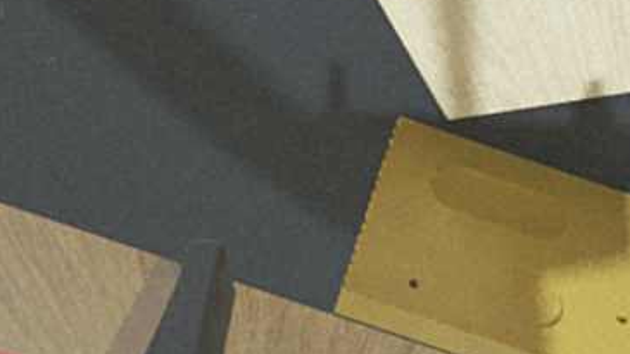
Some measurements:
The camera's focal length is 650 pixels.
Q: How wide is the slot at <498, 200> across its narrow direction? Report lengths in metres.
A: About 0.03 m
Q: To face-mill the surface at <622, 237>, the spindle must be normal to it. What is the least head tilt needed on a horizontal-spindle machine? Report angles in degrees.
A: About 0 deg
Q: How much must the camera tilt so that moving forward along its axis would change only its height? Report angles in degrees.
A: About 57 deg
